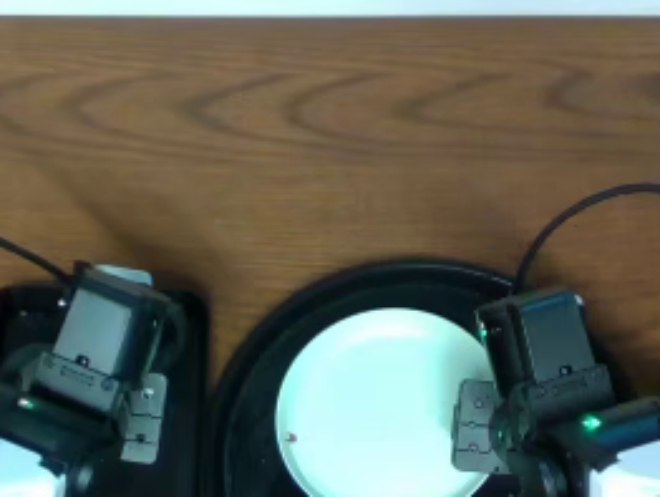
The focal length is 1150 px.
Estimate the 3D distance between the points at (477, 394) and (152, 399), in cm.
22.8
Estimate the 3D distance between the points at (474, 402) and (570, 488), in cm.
18.0
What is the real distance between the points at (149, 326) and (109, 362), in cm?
3.7
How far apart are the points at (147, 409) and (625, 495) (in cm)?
33.0
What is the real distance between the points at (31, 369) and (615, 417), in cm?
37.6
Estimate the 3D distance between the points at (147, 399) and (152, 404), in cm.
0.5
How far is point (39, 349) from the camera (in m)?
0.778
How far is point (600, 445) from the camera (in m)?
0.620
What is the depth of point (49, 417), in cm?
62.0
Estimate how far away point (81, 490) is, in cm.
61.7
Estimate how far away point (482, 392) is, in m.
0.808
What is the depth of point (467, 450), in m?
0.813
